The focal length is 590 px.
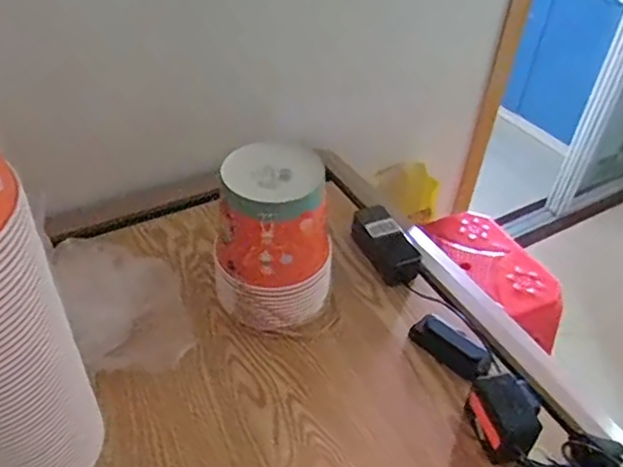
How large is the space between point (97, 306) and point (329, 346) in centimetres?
31.5

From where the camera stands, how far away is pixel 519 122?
248.7 cm

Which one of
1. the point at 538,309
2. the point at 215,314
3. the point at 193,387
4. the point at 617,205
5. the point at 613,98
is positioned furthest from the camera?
the point at 617,205

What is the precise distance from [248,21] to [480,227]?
0.862 meters

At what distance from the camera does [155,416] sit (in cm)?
69.4

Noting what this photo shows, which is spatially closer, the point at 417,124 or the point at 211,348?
the point at 211,348

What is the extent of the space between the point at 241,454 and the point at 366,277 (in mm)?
328

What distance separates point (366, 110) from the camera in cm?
167.0

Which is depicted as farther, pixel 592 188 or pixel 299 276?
pixel 592 188

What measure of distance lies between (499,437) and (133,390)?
1.418 ft

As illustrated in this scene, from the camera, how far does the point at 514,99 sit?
247.8 cm

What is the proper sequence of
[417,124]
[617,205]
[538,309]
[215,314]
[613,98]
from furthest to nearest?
1. [617,205]
2. [613,98]
3. [417,124]
4. [538,309]
5. [215,314]

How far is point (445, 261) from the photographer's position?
3.080 ft

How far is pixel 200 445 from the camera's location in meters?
0.677

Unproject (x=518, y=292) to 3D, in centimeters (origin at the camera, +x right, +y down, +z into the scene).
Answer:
(38.7, 11.1, 112.7)

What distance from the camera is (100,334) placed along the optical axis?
736 millimetres

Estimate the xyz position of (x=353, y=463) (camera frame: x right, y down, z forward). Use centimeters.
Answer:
(4.8, 26.7, 68.4)

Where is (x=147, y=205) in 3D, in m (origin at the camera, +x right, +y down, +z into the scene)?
(-0.267, -0.045, 0.933)

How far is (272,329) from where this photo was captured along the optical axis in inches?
31.03

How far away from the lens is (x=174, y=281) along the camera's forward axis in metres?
0.813

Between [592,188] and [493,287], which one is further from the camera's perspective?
[592,188]

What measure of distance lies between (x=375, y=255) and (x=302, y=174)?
8.98 inches

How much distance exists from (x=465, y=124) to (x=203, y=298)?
104.4 cm
